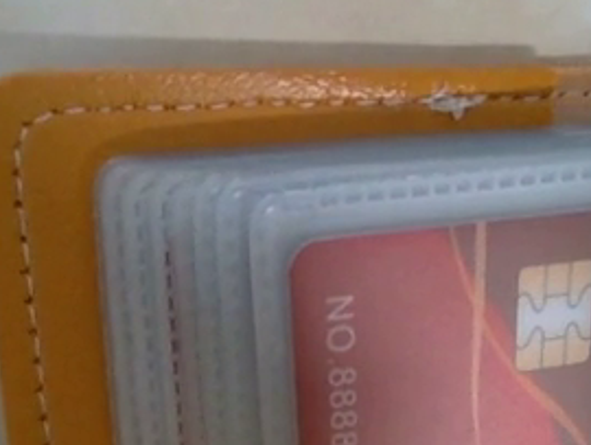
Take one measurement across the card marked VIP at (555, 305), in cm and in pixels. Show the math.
Real size ~ 1.0 cm
Opposite edges: (553, 366), (557, 263)
Apparent size = sqrt((557 - 553)**2 + (366 - 263)**2) = 103 px
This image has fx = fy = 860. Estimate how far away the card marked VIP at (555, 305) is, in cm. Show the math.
Depth = focal length * real size / apparent size = 860 * 1.0 / 103 = 8.3 cm
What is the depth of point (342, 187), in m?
0.08
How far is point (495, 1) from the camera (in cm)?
8.7
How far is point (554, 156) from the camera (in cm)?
8.1
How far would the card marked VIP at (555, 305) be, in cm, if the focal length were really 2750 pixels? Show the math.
Depth = focal length * real size / apparent size = 2750 * 1.0 / 103 = 26.7 cm
